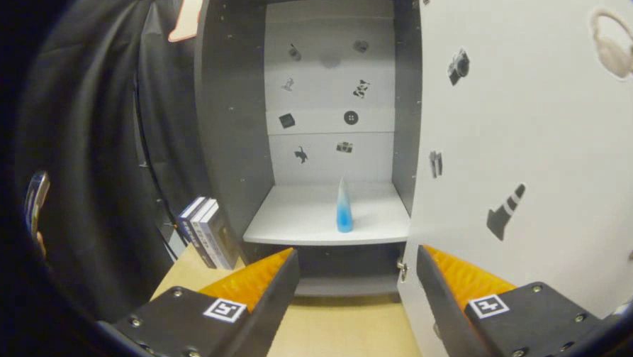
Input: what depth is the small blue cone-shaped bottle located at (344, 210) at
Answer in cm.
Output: 44.0 centimetres.
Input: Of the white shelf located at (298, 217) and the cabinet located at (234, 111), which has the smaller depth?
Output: The cabinet.
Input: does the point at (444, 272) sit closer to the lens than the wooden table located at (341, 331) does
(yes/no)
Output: Yes.
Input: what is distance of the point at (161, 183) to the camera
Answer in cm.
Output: 80.1 centimetres.
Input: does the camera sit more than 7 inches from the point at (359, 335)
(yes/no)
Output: Yes.
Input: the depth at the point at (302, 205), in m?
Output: 0.552 metres.
